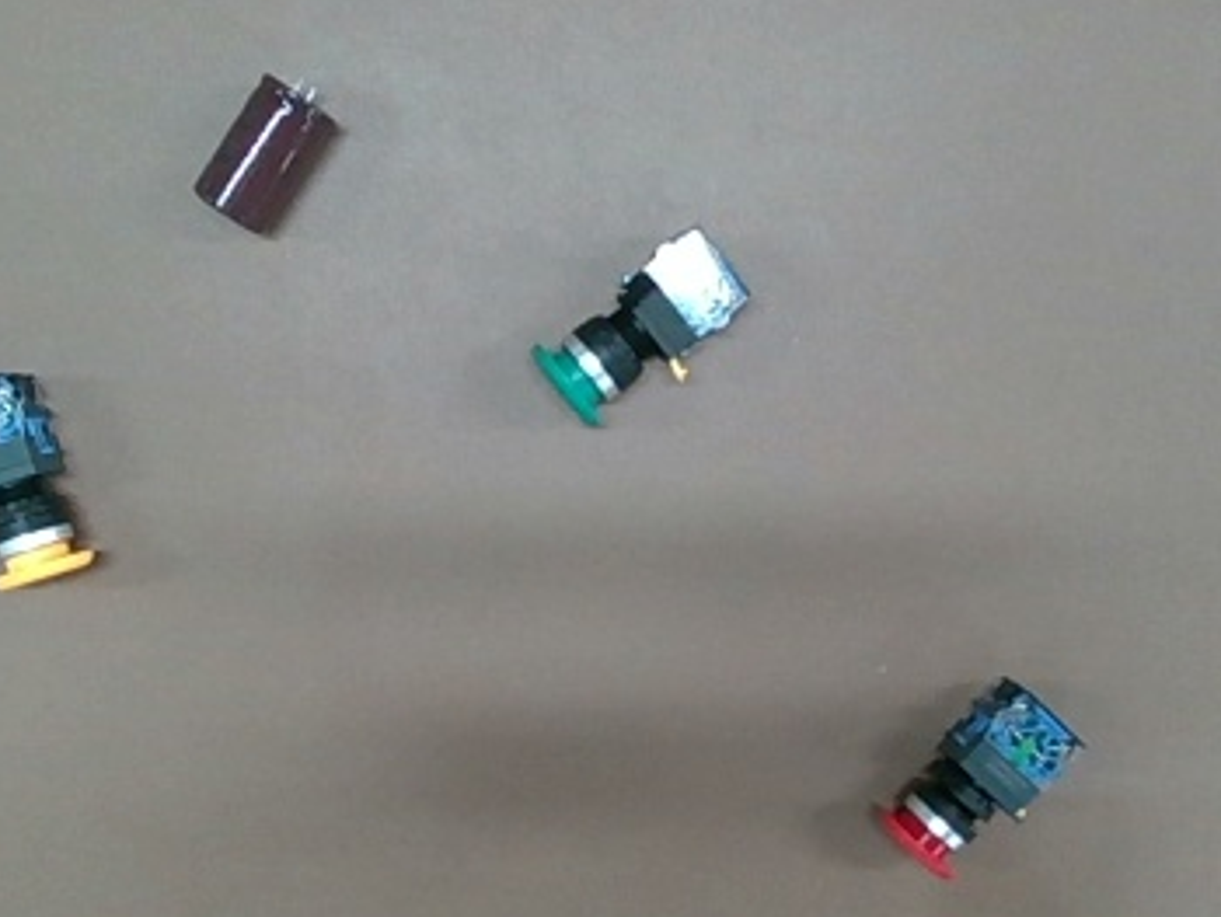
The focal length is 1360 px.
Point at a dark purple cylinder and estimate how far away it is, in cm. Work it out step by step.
Position in the image: (280, 134)
Edges: (230, 214), (306, 93)
Size in pixels = sqrt((306 - 230)^2 + (214 - 93)^2) = 143 px
Real size: about 5.1 cm
Distance = focal length * real size / size in pixels = 1360 * 5.1 / 143 = 48.5 cm
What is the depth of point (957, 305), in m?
0.52
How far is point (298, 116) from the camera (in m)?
0.48
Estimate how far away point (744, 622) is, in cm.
54.1
